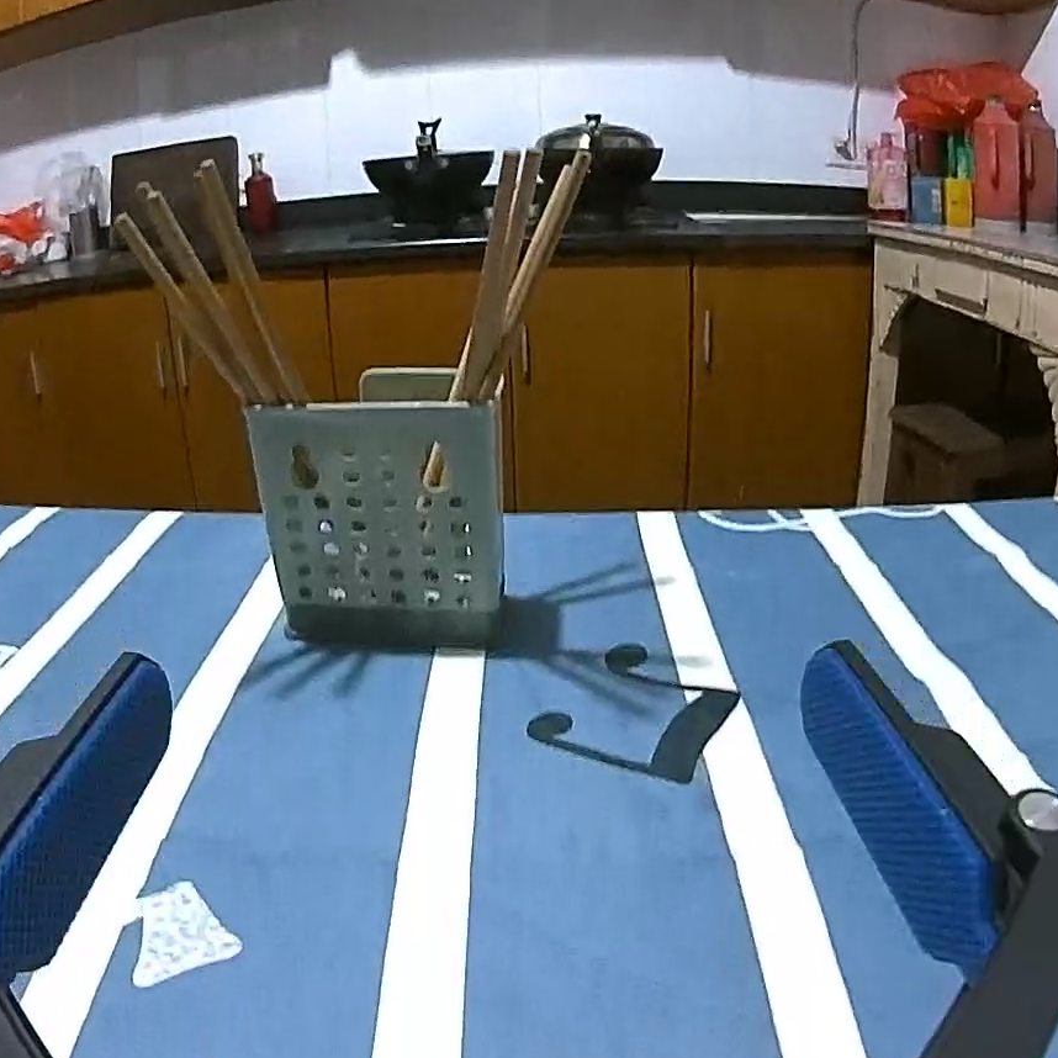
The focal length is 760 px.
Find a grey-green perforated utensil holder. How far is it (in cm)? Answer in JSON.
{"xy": [382, 561], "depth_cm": 41.2}
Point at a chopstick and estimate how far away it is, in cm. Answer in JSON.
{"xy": [218, 205], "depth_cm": 34.9}
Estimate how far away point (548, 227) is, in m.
0.34
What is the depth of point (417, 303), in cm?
158.0
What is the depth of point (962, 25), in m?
1.77
